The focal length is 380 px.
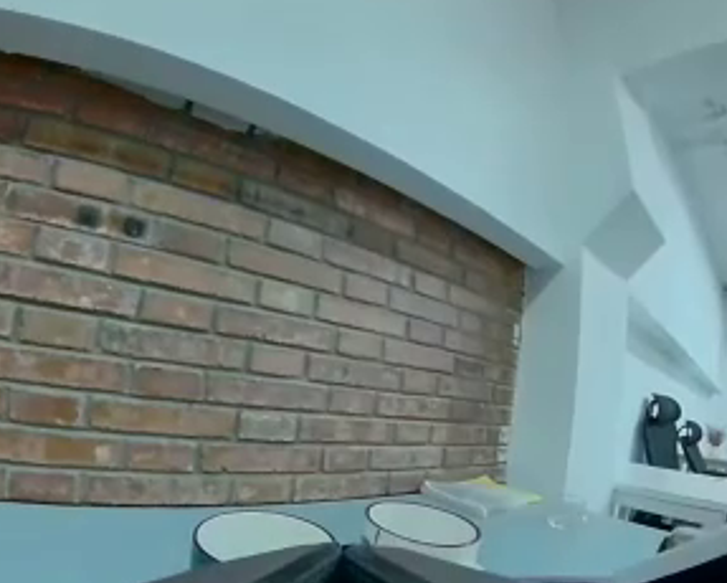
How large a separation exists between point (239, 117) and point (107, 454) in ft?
1.927

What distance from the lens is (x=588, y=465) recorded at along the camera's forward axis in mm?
983

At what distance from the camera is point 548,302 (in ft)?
3.610

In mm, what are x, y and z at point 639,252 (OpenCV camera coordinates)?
(921, -161, 1168)

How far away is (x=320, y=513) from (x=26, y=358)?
21.31 inches

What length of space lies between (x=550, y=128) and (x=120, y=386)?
1298mm

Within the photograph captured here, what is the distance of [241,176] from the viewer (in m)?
0.664

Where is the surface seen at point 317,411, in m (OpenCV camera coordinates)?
(-0.085, 0.226, 0.689)

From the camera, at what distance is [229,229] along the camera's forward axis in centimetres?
63.8

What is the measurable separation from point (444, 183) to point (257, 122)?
0.378 meters

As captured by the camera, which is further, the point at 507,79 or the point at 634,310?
the point at 634,310

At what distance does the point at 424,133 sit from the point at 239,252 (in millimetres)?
431

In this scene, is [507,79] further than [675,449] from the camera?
No

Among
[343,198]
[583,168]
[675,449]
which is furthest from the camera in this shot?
[675,449]

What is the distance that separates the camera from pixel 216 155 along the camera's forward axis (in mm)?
640

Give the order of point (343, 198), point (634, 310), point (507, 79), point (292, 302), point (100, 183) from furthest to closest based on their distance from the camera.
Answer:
1. point (634, 310)
2. point (507, 79)
3. point (343, 198)
4. point (292, 302)
5. point (100, 183)

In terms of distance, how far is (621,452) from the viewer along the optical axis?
5.544 feet

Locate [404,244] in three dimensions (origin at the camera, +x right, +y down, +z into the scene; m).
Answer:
(0.092, -0.107, 0.880)

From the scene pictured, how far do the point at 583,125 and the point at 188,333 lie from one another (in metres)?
1.276

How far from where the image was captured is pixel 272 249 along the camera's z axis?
68.1 centimetres

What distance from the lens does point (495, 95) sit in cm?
95.0

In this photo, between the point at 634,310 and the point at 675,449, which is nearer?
the point at 634,310

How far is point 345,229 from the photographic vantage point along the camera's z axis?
78.7 cm
